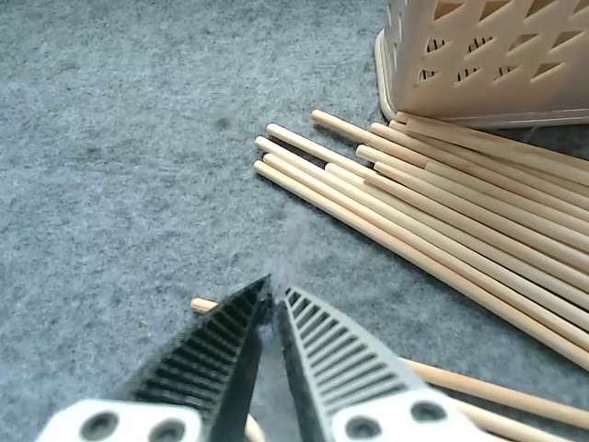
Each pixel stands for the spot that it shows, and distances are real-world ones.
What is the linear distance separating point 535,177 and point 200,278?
151 mm

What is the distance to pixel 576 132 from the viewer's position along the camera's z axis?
0.193 m

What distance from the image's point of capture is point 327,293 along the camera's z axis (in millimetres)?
172

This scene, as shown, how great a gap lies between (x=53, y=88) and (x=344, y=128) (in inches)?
6.57

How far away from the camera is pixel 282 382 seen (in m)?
0.153

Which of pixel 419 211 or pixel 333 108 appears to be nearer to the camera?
pixel 419 211

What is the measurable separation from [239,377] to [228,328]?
0.015m

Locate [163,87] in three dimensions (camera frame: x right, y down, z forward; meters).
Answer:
(-0.072, -0.074, 0.229)

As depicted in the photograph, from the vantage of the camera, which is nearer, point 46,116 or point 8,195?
point 8,195

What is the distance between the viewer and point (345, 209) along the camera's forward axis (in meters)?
0.182

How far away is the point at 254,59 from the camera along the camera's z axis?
231 mm

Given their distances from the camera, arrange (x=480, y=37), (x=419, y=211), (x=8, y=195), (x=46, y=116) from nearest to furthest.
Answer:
(x=480, y=37) < (x=419, y=211) < (x=8, y=195) < (x=46, y=116)

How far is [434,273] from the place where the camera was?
16.8 centimetres

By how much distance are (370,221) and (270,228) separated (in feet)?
0.146

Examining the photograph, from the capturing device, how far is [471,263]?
168 millimetres

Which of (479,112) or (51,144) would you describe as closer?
(479,112)

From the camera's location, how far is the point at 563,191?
0.175 metres

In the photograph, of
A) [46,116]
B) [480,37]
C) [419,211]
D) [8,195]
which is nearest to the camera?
[480,37]

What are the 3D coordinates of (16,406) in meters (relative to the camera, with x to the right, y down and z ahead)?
(-0.111, 0.074, 0.165)

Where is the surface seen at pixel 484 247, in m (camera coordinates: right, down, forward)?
(0.077, 0.010, 0.169)

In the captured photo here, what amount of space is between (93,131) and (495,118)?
0.200 metres

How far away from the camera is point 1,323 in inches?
7.08
